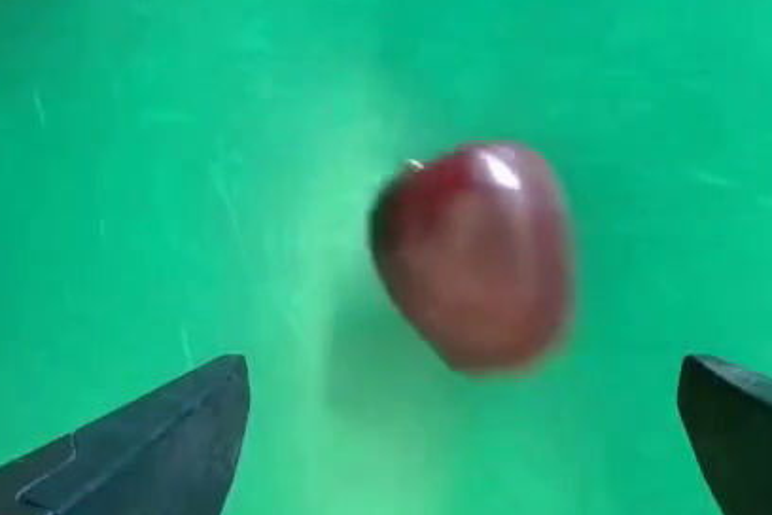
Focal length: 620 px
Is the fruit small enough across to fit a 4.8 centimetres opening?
no
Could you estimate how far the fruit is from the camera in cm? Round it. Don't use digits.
eighteen centimetres
